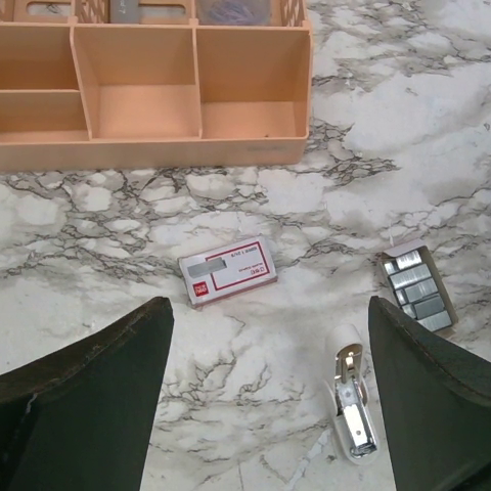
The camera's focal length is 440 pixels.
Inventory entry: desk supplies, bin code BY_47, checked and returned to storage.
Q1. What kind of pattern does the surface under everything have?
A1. Grey marble veining on white

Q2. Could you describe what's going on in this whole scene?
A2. A peach-coloured organizer with several compartments sits at the top left of a marbled surface. Below it are a small white and red box, an open box of silver staple strips and a white and silver stapler. Two dark gripper fingers reach in from the bottom corners.

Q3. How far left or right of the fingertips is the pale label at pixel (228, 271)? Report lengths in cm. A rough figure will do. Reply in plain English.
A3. Roughly 4 centimeters left for the pale label at pixel (228, 271).

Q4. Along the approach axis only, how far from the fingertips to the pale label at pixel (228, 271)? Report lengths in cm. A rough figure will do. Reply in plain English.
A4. Around 12 centimeters to go.

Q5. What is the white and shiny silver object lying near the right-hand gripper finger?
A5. It looks like a small stapler.

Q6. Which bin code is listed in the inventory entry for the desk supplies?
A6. BY_47

